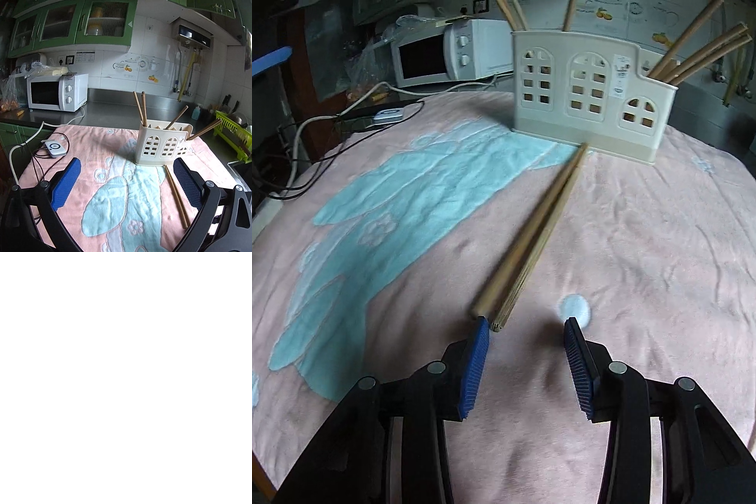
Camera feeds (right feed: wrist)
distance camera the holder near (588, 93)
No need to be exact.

I'd say 210 millimetres.

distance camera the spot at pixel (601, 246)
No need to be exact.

I'd say 159 millimetres.

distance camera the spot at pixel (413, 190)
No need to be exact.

I'd say 220 millimetres.

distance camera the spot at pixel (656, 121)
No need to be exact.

I'd say 197 millimetres.

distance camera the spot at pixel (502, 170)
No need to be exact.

I'd say 228 millimetres.

